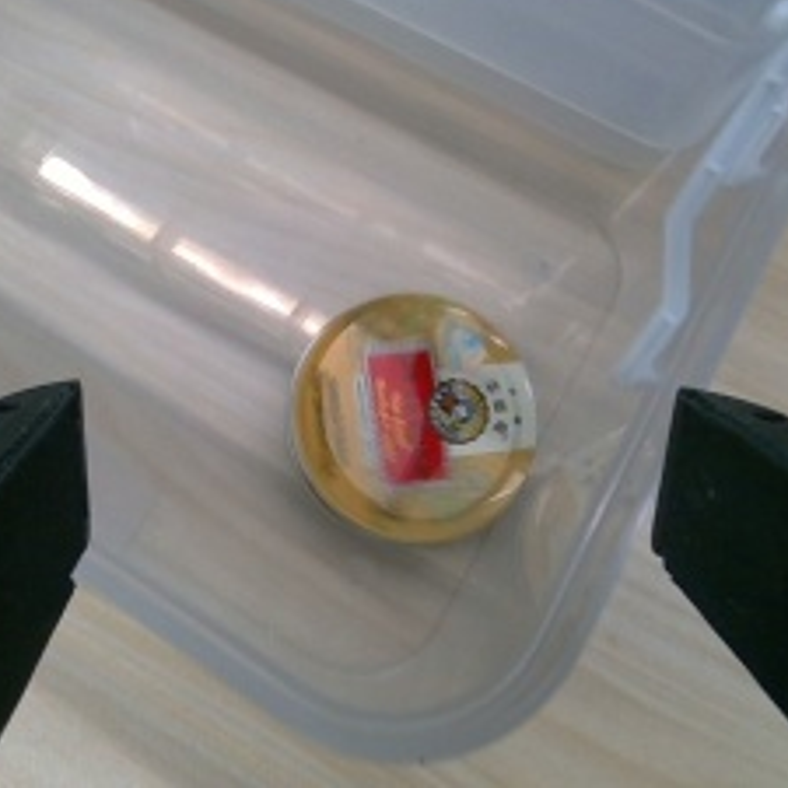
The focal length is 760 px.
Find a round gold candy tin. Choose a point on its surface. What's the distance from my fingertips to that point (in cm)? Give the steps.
Where the fingertips would meet: pixel (356, 411), depth ~ 11.2 cm
Round gold candy tin: pixel (415, 401), depth ~ 21.8 cm
Ahead = object depth - fingertip depth = 21.8 - 11.2 = 10.6 cm
Right of the fingertips ~ 2.5 cm
Down from the fingertips ~ 0.3 cm
Distance = sqrt(ahead**2 + right**2 + down**2) = sqrt(10.6**2 + 2.5**2 + 0.3**2) = 10.9 cm
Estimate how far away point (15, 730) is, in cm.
21.4
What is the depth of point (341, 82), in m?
0.284
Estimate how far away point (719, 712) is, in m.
0.215
